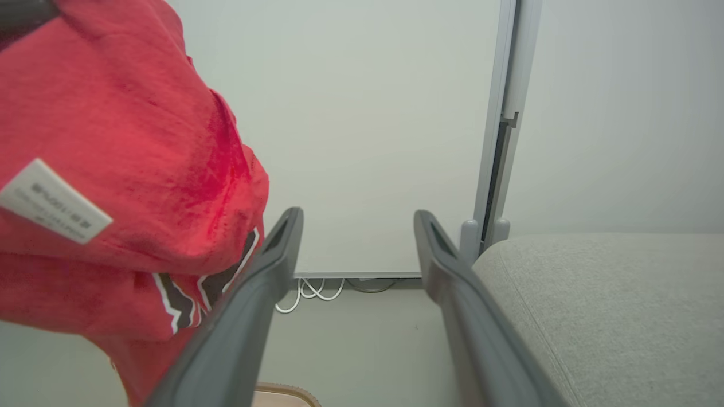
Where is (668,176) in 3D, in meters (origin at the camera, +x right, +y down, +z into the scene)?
(0.734, -0.065, 0.636)

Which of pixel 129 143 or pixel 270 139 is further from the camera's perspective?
pixel 270 139

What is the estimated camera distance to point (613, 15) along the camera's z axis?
50.8cm

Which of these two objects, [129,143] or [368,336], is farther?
[368,336]

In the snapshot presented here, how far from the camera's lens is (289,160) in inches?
25.78

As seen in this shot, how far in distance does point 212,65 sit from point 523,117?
26.34 inches

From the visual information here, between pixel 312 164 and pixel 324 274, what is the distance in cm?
32.1

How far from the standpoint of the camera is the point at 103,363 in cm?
62.4

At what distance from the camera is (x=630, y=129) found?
23.47 inches

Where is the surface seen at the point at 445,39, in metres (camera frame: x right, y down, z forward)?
(0.164, -0.321, 0.543)

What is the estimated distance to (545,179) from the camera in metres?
0.656

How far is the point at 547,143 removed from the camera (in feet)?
2.037

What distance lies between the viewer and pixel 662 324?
25.1 cm

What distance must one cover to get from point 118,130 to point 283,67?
0.535m

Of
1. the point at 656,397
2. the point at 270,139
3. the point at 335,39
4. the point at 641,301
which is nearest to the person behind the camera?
the point at 656,397

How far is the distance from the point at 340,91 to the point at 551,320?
1.735ft

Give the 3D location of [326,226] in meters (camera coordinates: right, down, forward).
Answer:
(-0.093, 0.060, 0.726)

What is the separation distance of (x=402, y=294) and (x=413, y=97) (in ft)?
1.767

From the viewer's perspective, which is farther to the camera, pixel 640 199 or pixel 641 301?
pixel 640 199

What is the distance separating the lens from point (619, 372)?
8.84 inches

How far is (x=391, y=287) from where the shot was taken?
0.841 metres

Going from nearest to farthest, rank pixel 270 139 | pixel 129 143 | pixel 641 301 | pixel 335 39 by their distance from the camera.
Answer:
1. pixel 129 143
2. pixel 641 301
3. pixel 335 39
4. pixel 270 139

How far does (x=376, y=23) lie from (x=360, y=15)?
0.116ft
